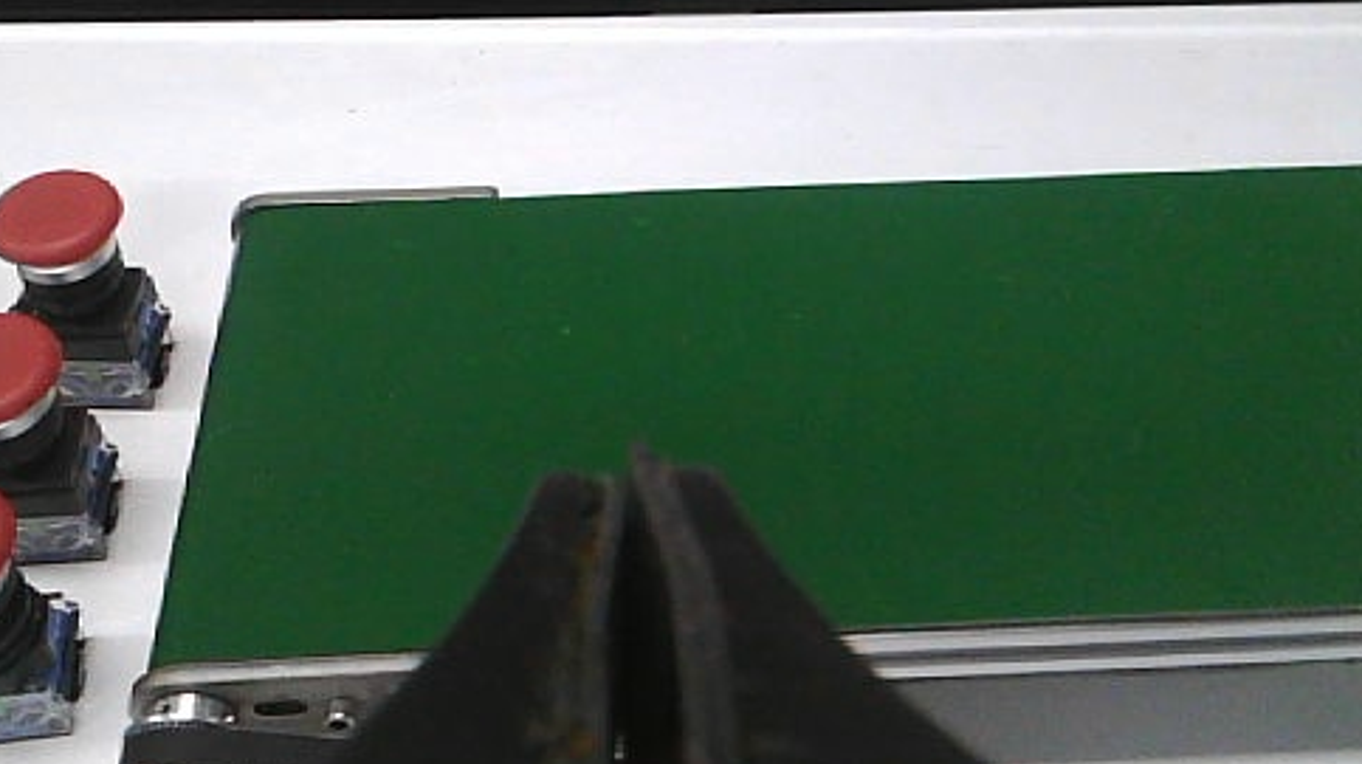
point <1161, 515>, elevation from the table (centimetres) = 6.7
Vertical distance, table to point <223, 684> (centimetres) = 6.7
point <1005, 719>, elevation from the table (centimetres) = 0.0
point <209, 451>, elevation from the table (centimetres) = 6.6
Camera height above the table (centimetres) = 35.4
